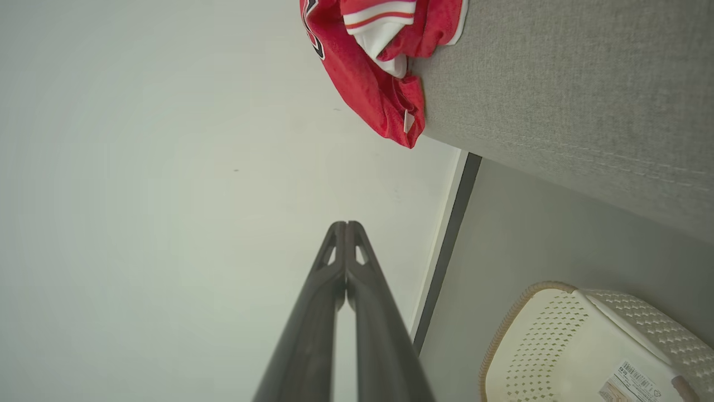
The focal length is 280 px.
### Which is further into the scene, the spot at pixel (621, 188) or the spot at pixel (179, 224)? Answer in JSON.
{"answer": "spot at pixel (179, 224)"}

### Camera distance of the spot at pixel (228, 51), in cm? Answer in JSON.
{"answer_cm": 48.6}

### is the spot at pixel (215, 123) further away than 30 centimeters from cam
Answer in JSON.
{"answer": true}

### Tell me how far into the scene the spot at pixel (304, 94) sits, measured from the camera. Use cm. Answer in JSON.
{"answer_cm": 53.9}

### What's the depth to the spot at pixel (446, 307), in cm? Answer in JSON.
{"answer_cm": 80.3}

### camera to the spot at pixel (312, 232) distance pls
Use cm. Answer in JSON.
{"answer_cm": 68.1}

